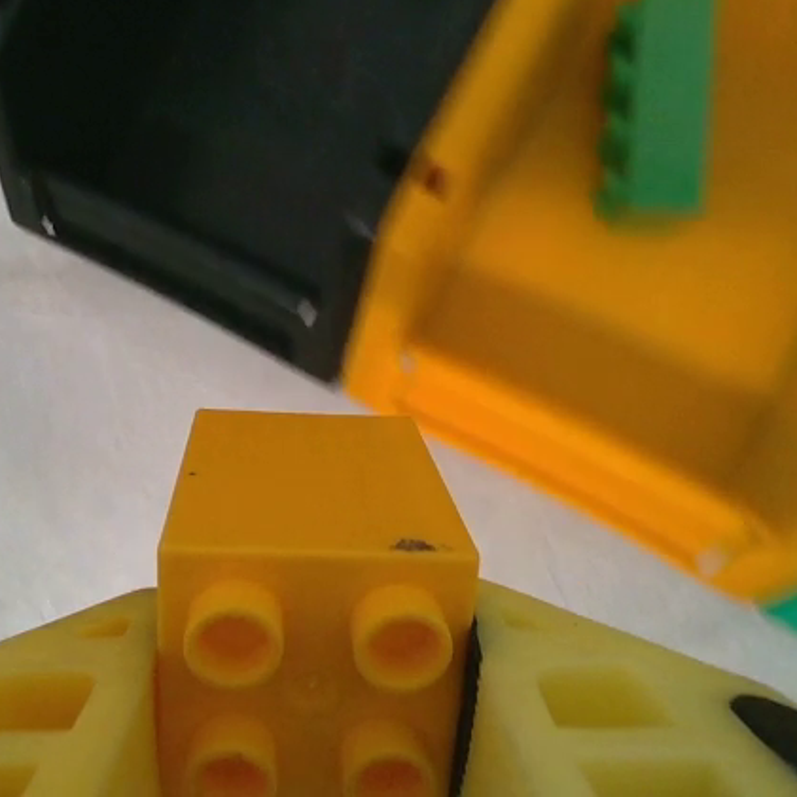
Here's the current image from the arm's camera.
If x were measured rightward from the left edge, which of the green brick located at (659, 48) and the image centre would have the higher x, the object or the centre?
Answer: The object
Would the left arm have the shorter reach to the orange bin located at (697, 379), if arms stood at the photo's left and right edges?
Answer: No
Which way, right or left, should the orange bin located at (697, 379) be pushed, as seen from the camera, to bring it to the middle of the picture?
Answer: Left
